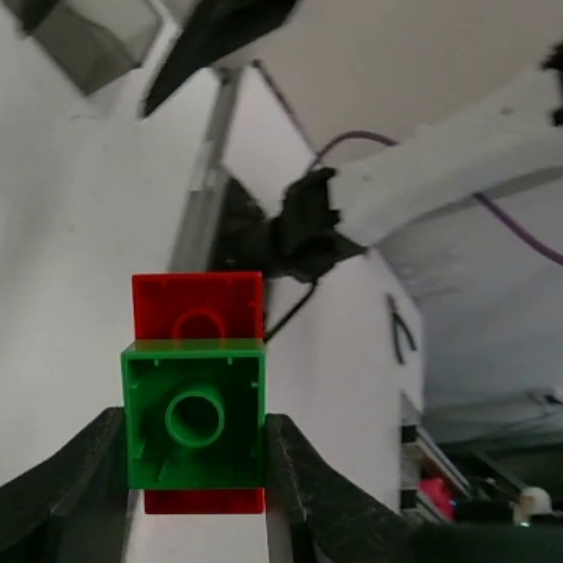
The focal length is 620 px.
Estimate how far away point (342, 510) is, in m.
0.087
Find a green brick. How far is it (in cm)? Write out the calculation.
Pixel: (194, 393)
Edges: (128, 414), (263, 414)
Span in pixels = 263 - 128 = 135 px
True span ≈ 3.1 cm
Depth = focal length * true span / span in pixels = 620 * 3.1 / 135 = 14.2 cm
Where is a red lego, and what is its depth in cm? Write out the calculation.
Pixel: (202, 304)
Edges: (134, 305), (263, 305)
Span in pixels = 263 - 134 = 129 px
True span ≈ 3.2 cm
Depth = focal length * true span / span in pixels = 620 * 3.2 / 129 = 15.4 cm
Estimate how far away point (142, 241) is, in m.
0.557
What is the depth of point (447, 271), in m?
1.133
